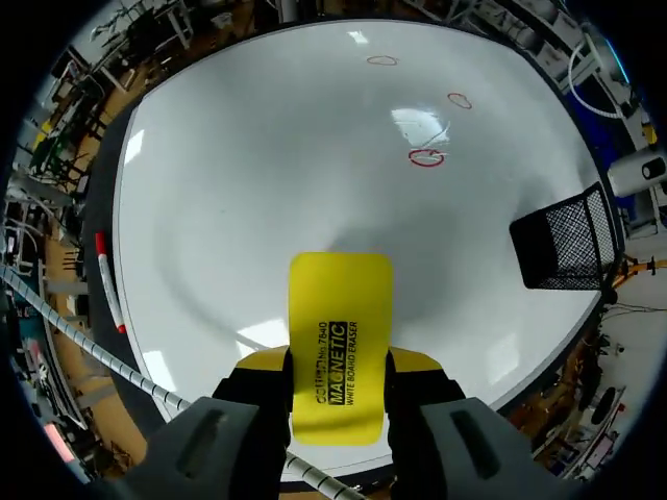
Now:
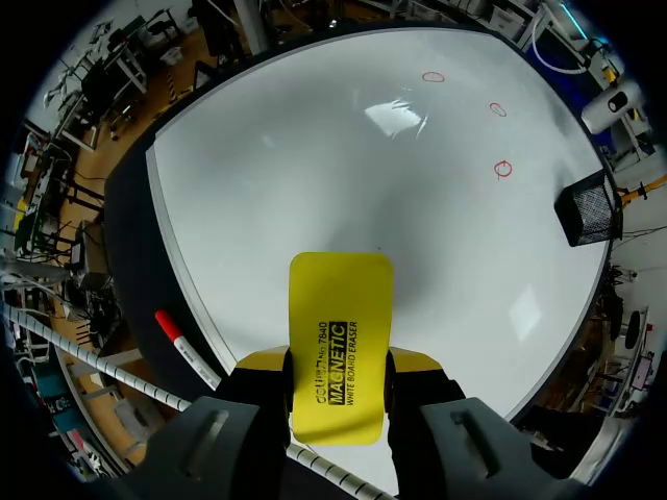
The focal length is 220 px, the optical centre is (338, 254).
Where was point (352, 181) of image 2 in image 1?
[229, 151]
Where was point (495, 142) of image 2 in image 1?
[430, 128]
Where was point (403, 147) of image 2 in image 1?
[292, 122]
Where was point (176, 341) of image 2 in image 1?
[100, 257]
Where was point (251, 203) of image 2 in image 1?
[164, 162]
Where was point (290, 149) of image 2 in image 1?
[203, 121]
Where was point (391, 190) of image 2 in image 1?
[256, 160]
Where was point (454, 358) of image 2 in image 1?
hidden
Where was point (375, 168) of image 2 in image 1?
[253, 140]
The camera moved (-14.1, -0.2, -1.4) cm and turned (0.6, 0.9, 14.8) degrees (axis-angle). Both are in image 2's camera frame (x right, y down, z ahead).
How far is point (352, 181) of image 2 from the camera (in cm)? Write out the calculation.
In image 1: (229, 151)
Lens distortion: too large to triangulate
Depth ≈ 18.7 cm
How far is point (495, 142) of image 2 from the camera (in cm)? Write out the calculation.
In image 1: (430, 128)
Lens distortion: too large to triangulate
Depth ≈ 19.5 cm
